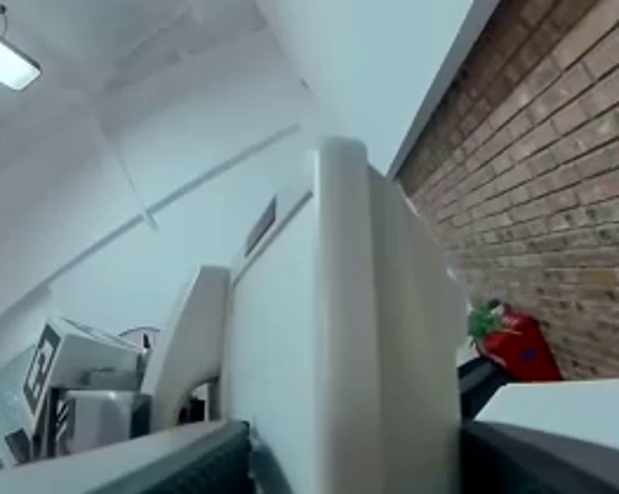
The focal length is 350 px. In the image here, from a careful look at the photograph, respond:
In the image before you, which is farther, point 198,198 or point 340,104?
point 198,198

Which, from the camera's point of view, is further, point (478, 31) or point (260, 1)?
point (260, 1)

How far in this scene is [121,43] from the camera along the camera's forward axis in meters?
2.227

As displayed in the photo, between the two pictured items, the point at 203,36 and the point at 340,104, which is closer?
the point at 340,104

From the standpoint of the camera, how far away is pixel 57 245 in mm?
2483

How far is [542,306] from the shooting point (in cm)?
116.6

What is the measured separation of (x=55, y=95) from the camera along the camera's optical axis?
7.549 feet

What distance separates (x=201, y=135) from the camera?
2441 millimetres

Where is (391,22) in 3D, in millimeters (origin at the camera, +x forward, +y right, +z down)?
(880, 217, -630)

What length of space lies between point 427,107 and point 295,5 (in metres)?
1.026

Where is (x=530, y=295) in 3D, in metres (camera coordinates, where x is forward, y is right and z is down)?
(1.218, 0.857, 0.189)

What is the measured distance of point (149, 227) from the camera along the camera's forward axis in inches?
95.83

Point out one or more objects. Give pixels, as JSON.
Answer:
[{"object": "desk telephone", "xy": [349, 476]}]

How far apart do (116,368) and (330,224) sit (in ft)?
0.650

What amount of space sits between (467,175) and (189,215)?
1.835 metres

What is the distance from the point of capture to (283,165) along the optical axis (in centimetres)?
238.6

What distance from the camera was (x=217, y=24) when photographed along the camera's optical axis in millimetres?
2427

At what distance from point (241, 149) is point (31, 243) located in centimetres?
185.0
